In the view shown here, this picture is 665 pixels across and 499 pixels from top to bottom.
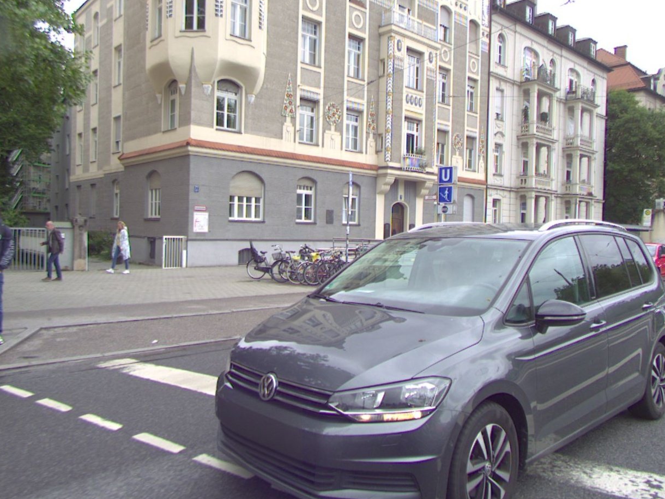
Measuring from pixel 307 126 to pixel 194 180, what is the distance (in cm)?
702

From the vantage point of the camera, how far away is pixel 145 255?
81.4 ft

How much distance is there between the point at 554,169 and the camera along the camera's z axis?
41.9 m

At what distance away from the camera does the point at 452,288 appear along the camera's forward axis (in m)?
4.84

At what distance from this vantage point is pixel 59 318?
27.8 feet

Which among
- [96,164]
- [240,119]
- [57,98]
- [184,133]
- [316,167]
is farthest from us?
[96,164]

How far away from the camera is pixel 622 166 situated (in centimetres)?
5307

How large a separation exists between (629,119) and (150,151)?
151ft

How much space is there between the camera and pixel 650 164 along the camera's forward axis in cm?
5026

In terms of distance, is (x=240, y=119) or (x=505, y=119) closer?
(x=240, y=119)

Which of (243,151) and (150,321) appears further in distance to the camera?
(243,151)

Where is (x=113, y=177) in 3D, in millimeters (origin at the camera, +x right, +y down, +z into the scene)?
(-12751, -4014, 30446)

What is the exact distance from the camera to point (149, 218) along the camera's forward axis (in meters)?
24.6

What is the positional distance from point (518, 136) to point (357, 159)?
56.5 feet

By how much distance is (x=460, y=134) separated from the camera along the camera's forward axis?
35120 millimetres

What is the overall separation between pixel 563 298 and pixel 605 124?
54027 mm

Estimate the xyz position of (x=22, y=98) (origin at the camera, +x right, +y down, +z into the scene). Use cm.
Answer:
(-508, -237, 846)

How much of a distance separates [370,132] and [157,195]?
465 inches

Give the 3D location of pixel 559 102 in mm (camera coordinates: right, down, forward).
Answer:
(18235, -11411, 44791)

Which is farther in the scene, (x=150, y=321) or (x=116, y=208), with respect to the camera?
(x=116, y=208)

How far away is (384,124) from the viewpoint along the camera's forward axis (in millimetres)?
29433

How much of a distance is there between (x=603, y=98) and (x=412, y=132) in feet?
89.4

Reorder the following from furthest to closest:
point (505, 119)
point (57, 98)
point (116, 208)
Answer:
point (505, 119), point (116, 208), point (57, 98)
